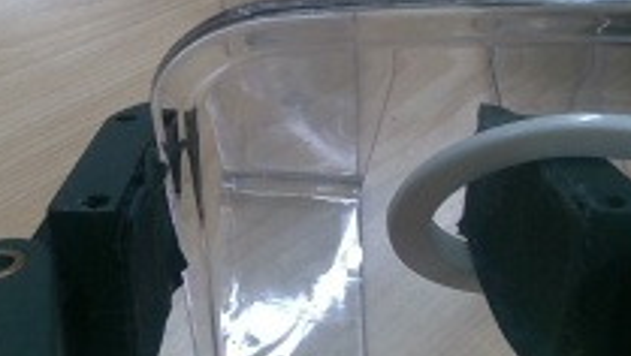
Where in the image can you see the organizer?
(324, 104)

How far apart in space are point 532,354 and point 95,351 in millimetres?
58

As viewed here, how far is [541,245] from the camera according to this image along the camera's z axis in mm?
87

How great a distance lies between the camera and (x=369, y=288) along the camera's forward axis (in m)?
0.208

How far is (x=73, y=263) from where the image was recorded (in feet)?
0.254

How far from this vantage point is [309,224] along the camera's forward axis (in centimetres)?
21.9

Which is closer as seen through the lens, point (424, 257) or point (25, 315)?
point (25, 315)

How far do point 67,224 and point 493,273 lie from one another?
63 millimetres

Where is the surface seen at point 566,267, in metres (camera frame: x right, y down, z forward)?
(0.030, 0.011, 0.081)

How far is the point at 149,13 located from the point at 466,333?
0.581 feet

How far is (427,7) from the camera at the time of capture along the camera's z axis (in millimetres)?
82

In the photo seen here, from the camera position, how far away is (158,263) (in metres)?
0.090

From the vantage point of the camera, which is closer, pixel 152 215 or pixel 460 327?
pixel 152 215

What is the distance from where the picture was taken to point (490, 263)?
10.3 cm

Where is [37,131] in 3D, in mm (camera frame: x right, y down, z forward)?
(-101, -17, 233)

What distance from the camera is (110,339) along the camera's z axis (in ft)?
0.267

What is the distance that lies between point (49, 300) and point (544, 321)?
0.061 metres

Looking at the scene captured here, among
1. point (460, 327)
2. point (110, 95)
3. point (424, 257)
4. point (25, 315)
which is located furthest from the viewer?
point (110, 95)
